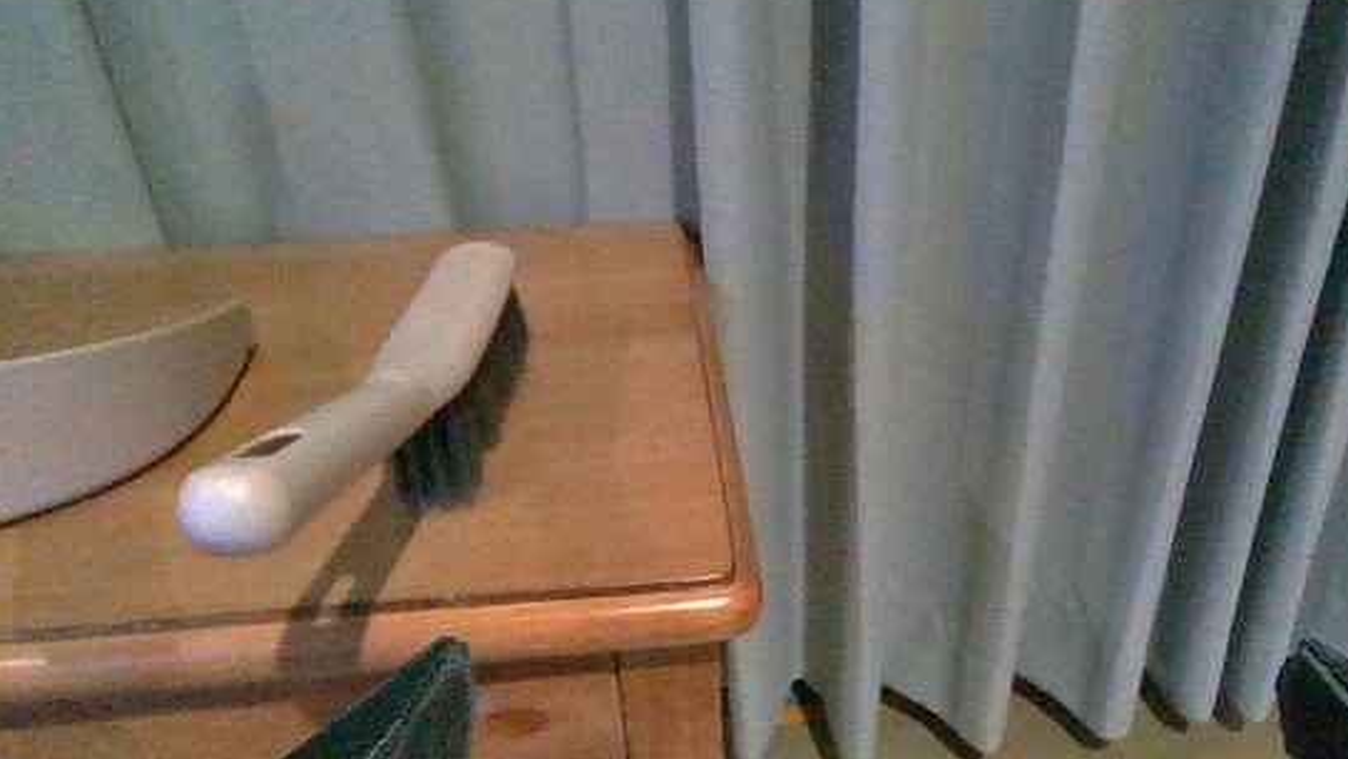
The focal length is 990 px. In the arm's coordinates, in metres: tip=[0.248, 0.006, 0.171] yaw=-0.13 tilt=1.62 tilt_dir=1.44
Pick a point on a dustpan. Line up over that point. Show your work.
Dustpan: pixel (90, 406)
Spot straight below the gripper: below the picture
Gap right in the picture ≈ -0.268 m
Gap up in the picture ≈ 0.251 m
Picture right, in the arm's axes = (cos(yaw), sin(yaw)) = (cos(-0.13), sin(-0.13)) = (0.992, -0.130)
Picture up, in the arm's axes = (-sin(yaw), cos(yaw)) = (0.130, 0.992)
Move = gap right · picture right + gap up · picture up = -0.268 · (0.992, -0.130) + 0.251 · (0.130, 0.992) = (-0.233, 0.284) m
Goal = tip + move = (0.248, 0.006) + (-0.233, 0.284) = (0.015, 0.290) m
Length of the move = √((-0.233)² + 0.284²) = 0.367 m
Lined up before the move (within 0.02 m)? 0.367 ≥ 0.02, so no
